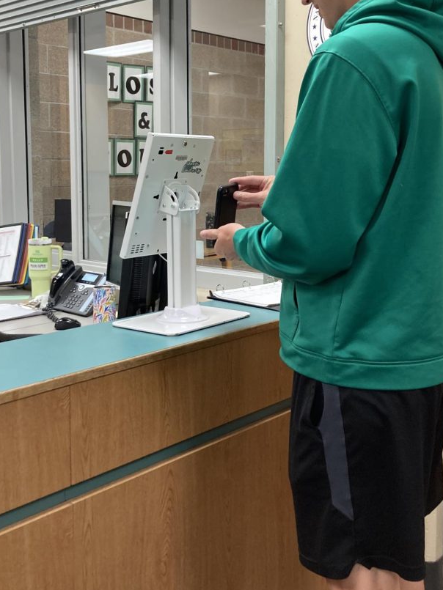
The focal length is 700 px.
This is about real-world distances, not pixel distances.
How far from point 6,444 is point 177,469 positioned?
435 mm

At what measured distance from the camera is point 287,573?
185cm

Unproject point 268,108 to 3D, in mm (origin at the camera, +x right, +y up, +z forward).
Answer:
(167, 662, 2454)

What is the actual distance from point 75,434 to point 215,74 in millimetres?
3045

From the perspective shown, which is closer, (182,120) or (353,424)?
(353,424)

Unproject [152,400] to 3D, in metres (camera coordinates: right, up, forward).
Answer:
(-0.14, -0.21, 1.43)

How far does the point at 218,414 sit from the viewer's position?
1602mm

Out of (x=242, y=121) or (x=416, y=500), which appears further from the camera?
(x=242, y=121)

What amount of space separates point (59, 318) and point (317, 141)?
5.53 ft

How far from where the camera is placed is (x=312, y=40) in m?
2.31

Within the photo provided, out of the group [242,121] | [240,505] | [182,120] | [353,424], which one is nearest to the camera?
[353,424]

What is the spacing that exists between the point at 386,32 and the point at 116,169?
9.63 feet

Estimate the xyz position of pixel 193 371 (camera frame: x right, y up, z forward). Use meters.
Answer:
(-0.06, -0.16, 1.52)

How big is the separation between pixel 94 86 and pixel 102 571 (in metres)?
2.84

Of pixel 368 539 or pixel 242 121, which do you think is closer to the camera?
pixel 368 539

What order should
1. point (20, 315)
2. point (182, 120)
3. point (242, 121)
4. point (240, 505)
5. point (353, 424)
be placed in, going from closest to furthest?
point (353, 424) < point (240, 505) < point (20, 315) < point (182, 120) < point (242, 121)

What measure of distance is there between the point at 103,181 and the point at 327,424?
111 inches

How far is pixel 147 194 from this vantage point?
154 centimetres

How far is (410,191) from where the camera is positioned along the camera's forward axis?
3.68 feet

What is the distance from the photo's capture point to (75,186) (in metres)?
3.66

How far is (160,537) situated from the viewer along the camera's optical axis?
58.6 inches

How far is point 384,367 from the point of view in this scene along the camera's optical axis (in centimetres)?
114

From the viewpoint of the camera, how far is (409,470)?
1177 millimetres
